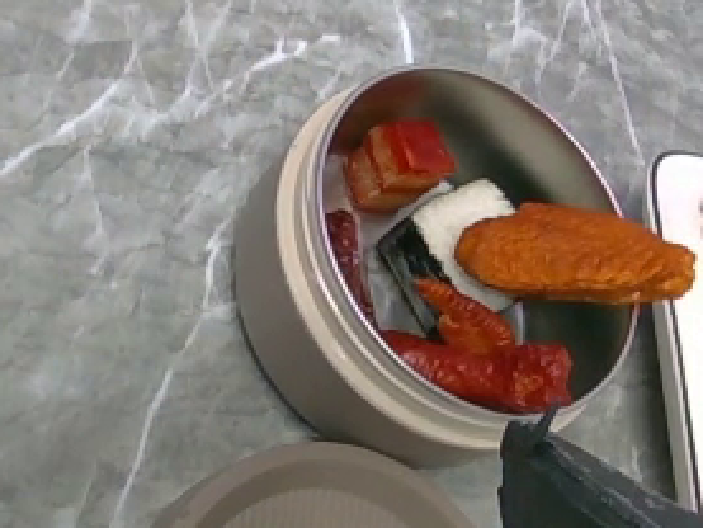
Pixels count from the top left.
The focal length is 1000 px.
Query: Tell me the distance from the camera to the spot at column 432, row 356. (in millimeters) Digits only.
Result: 274
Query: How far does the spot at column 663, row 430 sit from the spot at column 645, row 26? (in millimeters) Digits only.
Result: 191
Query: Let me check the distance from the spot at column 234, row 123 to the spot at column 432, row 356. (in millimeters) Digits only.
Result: 107
